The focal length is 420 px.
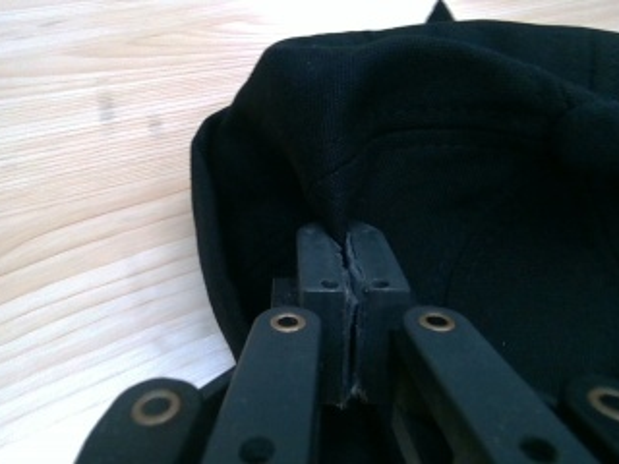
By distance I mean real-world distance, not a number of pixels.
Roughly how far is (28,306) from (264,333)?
0.390 ft

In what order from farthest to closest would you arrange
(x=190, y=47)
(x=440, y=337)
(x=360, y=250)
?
(x=190, y=47) > (x=360, y=250) > (x=440, y=337)

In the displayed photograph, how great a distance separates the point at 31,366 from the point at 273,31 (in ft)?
0.647

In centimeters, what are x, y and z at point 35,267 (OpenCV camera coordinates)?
(-10.2, 1.3, 15.1)

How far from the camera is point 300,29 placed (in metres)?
0.234

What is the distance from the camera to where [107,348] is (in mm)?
139

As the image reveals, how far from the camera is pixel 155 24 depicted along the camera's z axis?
22.8cm

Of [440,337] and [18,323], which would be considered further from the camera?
[18,323]

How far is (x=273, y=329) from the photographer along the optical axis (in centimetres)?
7.0

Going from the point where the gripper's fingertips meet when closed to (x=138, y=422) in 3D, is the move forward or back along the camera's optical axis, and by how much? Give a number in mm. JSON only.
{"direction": "back", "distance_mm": 60}

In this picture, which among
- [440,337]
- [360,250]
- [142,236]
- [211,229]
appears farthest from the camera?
[142,236]

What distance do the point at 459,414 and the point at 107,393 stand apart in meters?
0.119

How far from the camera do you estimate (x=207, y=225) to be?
137 millimetres

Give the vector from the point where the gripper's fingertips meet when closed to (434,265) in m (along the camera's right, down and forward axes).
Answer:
(0.042, 0.011, 0.049)

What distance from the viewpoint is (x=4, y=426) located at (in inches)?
4.89

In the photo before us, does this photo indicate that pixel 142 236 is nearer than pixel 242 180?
No

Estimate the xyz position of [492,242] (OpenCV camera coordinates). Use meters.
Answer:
(0.071, 0.004, 0.166)

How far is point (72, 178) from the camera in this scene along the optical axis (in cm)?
17.2

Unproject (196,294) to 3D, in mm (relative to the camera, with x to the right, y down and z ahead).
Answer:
(-41, 23, 151)

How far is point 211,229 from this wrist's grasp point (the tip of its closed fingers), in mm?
45

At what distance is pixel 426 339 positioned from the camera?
67 millimetres

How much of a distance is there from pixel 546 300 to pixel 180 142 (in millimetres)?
161

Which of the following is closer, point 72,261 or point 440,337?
point 440,337

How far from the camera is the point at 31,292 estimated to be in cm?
14.6

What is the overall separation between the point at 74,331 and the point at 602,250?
0.651ft

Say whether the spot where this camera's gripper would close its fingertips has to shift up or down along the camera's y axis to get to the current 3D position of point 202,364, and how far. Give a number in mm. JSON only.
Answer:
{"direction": "down", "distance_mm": 42}
